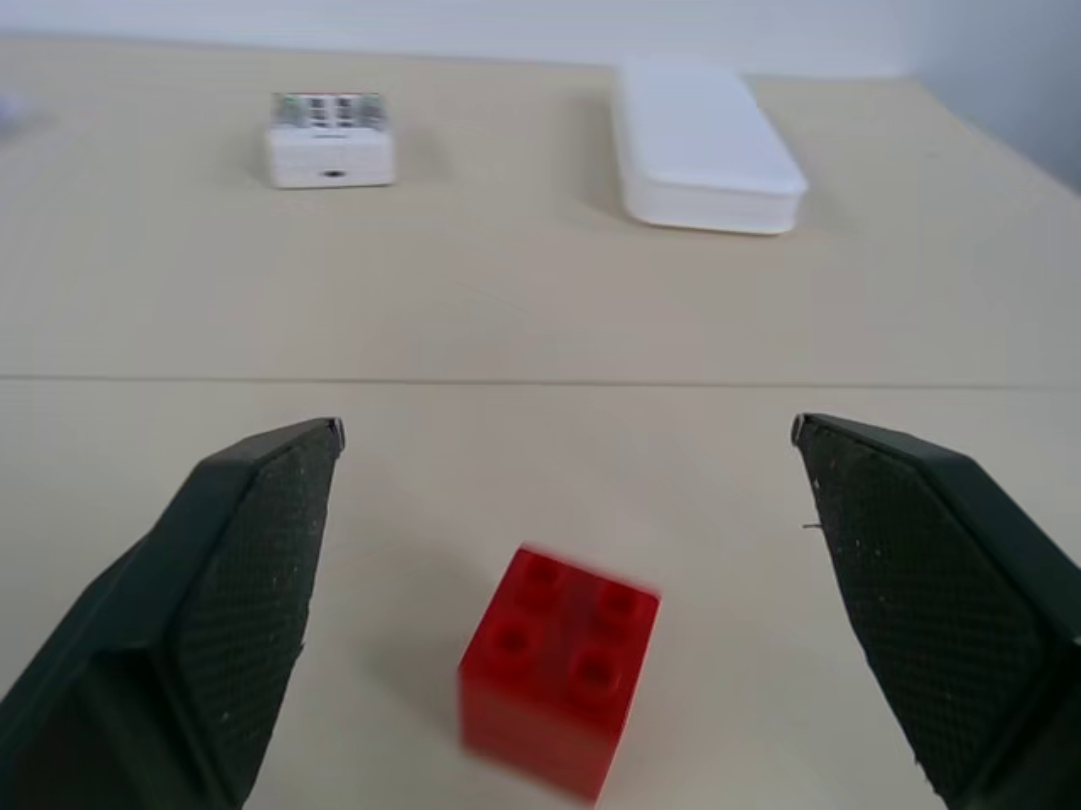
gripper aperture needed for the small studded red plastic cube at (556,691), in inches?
Roughly 1.3 inches
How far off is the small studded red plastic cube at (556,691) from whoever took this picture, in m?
Roughly 0.124 metres
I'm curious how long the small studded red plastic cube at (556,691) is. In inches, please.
Roughly 1.8 inches
